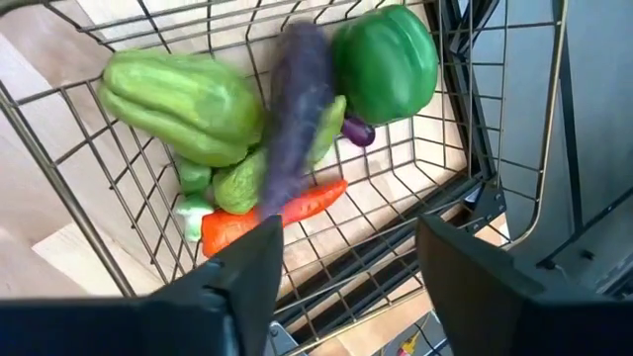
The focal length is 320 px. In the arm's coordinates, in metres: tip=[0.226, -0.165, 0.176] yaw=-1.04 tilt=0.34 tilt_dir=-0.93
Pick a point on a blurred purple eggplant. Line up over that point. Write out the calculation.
Blurred purple eggplant: pixel (298, 110)
Spot straight below the gripper: (267, 145)
Gap right in the image ≈ 0.022 m
Gap up in the image ≈ 0.024 m
Image right, in the arm's axes = (cos(yaw), sin(yaw)) = (cos(-1.04), sin(-1.04)) = (0.506, -0.862)
Image up, in the arm's axes = (-sin(yaw), cos(yaw)) = (0.862, 0.506)
Move = gap right × image right + gap up × image up = 0.022 × (0.506, -0.862) + 0.024 × (0.862, 0.506) = (0.032, -0.007) m
New position = tip + move = (0.226, -0.165) + (0.032, -0.007) = (0.258, -0.172) m
Distance to move = √(0.032² + (-0.007)²) = 0.033 m
Lined up already (within 0.02 m)? 0.033 ≥ 0.02, so no
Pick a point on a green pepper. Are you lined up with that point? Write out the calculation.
Green pepper: pixel (388, 61)
Spot straight below the gripper: (267, 145)
Gap right in the image ≈ 0.084 m
Gap up in the image ≈ 0.058 m
Image right, in the arm's axes = (cos(yaw), sin(yaw)) = (cos(-1.04), sin(-1.04)) = (0.506, -0.862)
Image up, in the arm's axes = (-sin(yaw), cos(yaw)) = (0.862, 0.506)
Move = gap right × image right + gap up × image up = 0.084 × (0.506, -0.862) + 0.058 × (0.862, 0.506) = (0.092, -0.043) m
New position = tip + move = (0.226, -0.165) + (0.092, -0.043) = (0.318, -0.208) m
Distance to move = √(0.092² + (-0.043)²) = 0.102 m
Lined up (within 0.02 m)? 0.102 ≥ 0.02, so no
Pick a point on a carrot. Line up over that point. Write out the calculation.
Carrot: pixel (229, 229)
Spot straight below the gripper: (267, 145)
Gap right in the image ≈ -0.030 m
Gap up in the image ≈ -0.071 m
Image right, in the arm's axes = (cos(yaw), sin(yaw)) = (cos(-1.04), sin(-1.04)) = (0.506, -0.862)
Image up, in the arm's axes = (-sin(yaw), cos(yaw)) = (0.862, 0.506)
Move = gap right × image right + gap up × image up = -0.030 × (0.506, -0.862) + (-0.071) × (0.862, 0.506) = (-0.076, -0.010) m
New position = tip + move = (0.226, -0.165) + (-0.076, -0.010) = (0.150, -0.175) m
Distance to move = √((-0.076)² + (-0.010)²) = 0.077 m
Lined up already (within 0.02 m)? 0.077 ≥ 0.02, so no
